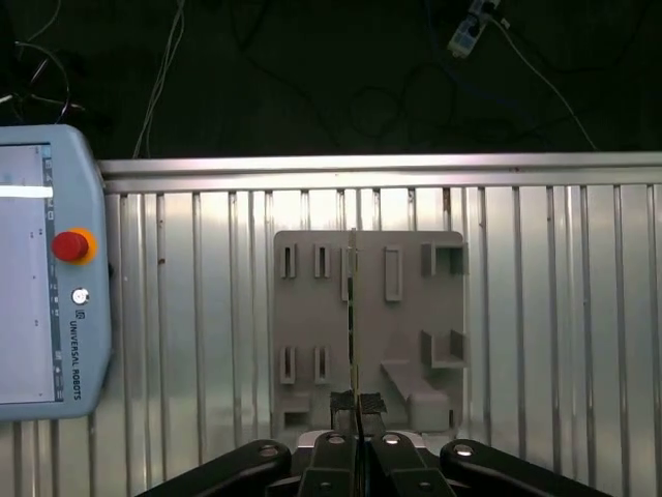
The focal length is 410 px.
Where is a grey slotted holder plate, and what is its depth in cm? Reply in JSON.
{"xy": [403, 312], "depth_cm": 44.8}
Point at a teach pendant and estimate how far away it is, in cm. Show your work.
Pixel: (41, 269)
Edges: (55, 124), (55, 418)
Apparent size = 418 - 124 = 294 px
Real size ~ 29.5 cm
Depth = focal length * real size / apparent size = 410 * 29.5 / 294 = 41.1 cm
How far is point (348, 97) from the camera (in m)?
1.297
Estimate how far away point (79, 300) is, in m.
0.402
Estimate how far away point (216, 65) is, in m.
1.287
